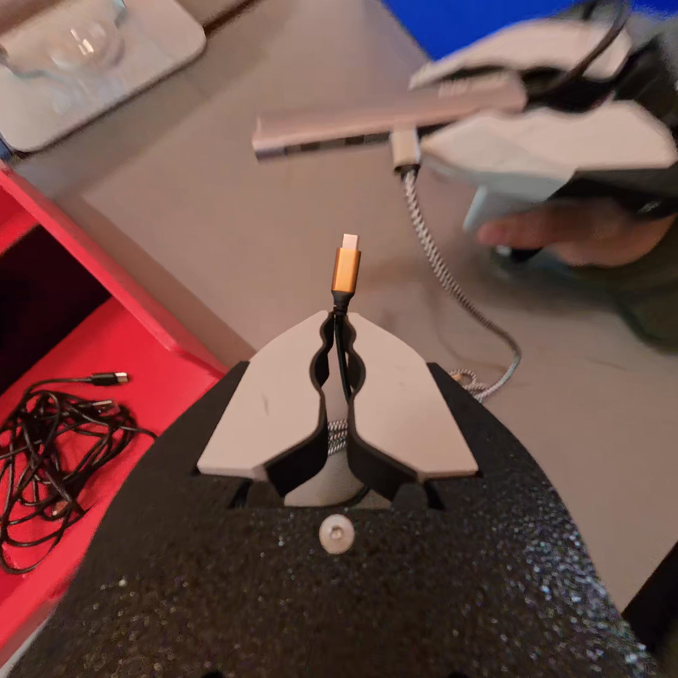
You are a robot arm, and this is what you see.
Report the depth value at the spot at pixel (x=440, y=125). Answer in m. Number only.
=> 0.110
The spot at pixel (x=497, y=222) is how far from the camera (m)? Number only.
=> 0.142
What is the depth value of the spot at pixel (x=433, y=196) (m)? Number only.
=> 0.244
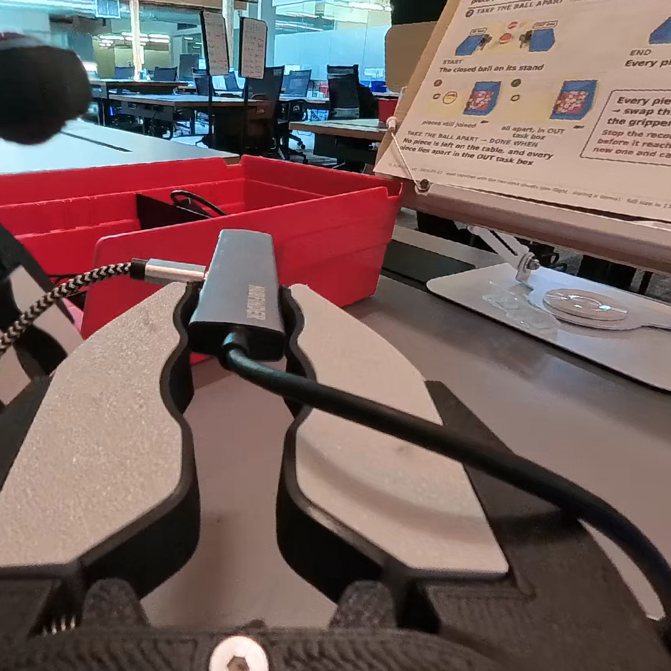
Report the depth value at the spot at pixel (x=149, y=512). Answer in m. Number only.
=> 0.066
The spot at pixel (x=365, y=135) is how far from the camera (m)? Number only.
=> 2.025
What is the depth value of the spot at pixel (x=324, y=289) (m)? Number only.
=> 0.405
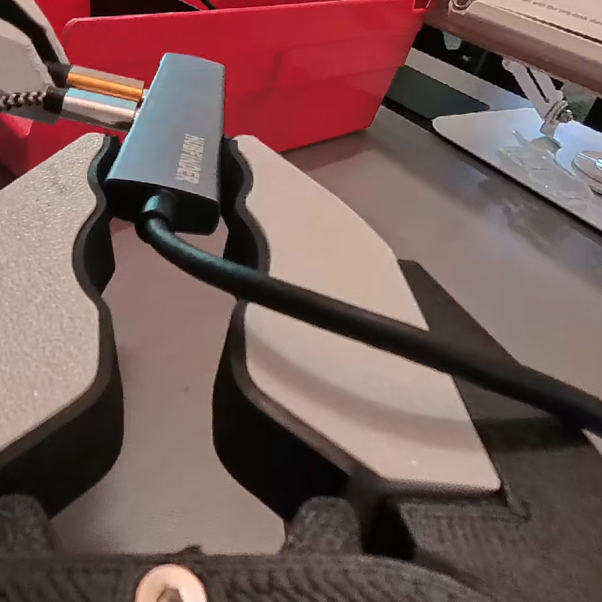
Report the depth value at the spot at pixel (x=562, y=229). Answer in m. Number only.
=> 0.412
The spot at pixel (x=413, y=363) is how far from the camera (m)? Number only.
=> 0.084
What is the depth value of the spot at pixel (x=566, y=513) (m)? Number only.
=> 0.073
